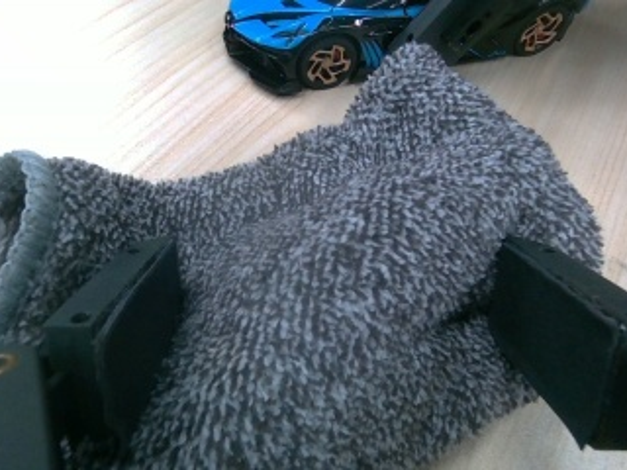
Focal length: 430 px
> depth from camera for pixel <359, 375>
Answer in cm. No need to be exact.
7 cm.
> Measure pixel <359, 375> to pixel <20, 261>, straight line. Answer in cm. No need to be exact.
7 cm.
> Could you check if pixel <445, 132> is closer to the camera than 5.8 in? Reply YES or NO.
YES.
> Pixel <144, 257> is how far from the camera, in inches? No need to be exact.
3 in.
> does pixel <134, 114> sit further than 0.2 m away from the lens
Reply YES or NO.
NO.
